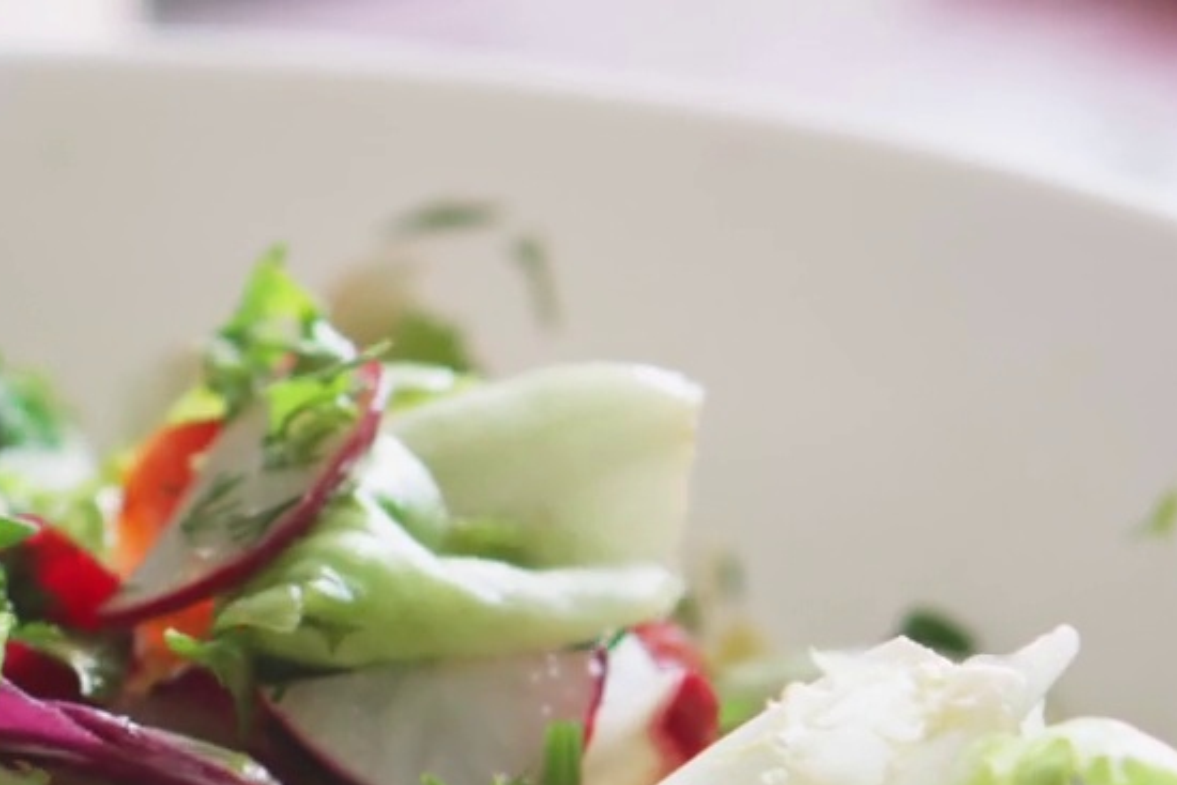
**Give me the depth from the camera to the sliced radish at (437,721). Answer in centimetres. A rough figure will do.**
Looks like 36 cm.

